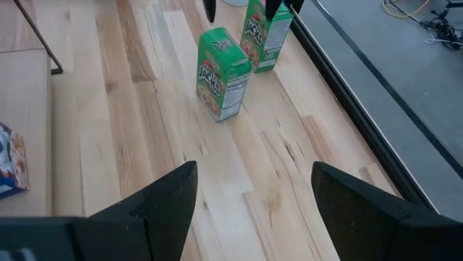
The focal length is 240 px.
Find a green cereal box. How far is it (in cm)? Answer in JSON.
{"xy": [224, 64], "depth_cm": 29.0}
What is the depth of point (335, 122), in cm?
42.8
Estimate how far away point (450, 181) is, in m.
1.494
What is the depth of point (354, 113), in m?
0.432
